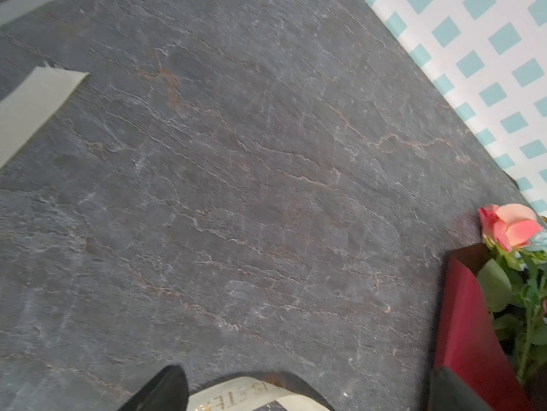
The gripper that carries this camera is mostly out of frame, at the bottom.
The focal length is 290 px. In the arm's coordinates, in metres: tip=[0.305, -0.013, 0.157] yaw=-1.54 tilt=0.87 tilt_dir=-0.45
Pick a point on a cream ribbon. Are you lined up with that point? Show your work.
Cream ribbon: pixel (220, 404)
Going straight down, the gripper lands at: (209, 342)
Error right in the picture ≈ 0.011 m
Error up in the picture ≈ -0.040 m
Picture right, in the arm's axes = (cos(yaw), sin(yaw)) = (cos(-1.54), sin(-1.54)) = (0.031, -1.000)
Picture up, in the arm's axes = (-sin(yaw), cos(yaw)) = (1.000, 0.031)
Move = error right × picture right + error up × picture up = 0.011 × (0.031, -1.000) + (-0.040) × (1.000, 0.031) = (-0.040, -0.012) m
Goal = tip + move = (0.305, -0.013) + (-0.040, -0.012) = (0.265, -0.025) m
Length of the move = √((-0.040)² + (-0.012)²) = 0.042 m
Lined up (within 0.02 m)? 0.042 ≥ 0.02, so no
